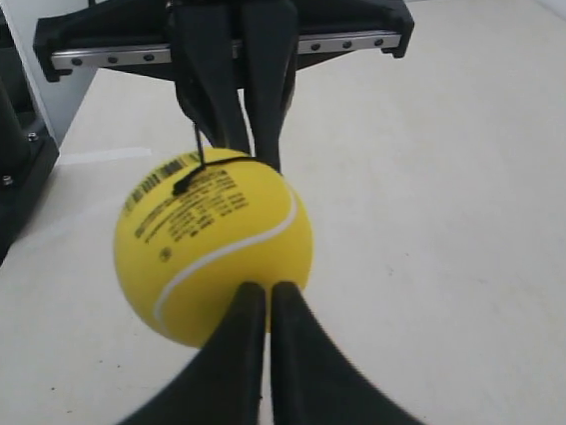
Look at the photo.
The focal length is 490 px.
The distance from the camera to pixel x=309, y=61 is 22.0cm.
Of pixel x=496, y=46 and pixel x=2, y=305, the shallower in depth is pixel x=2, y=305.
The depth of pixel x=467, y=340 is 33.9cm.
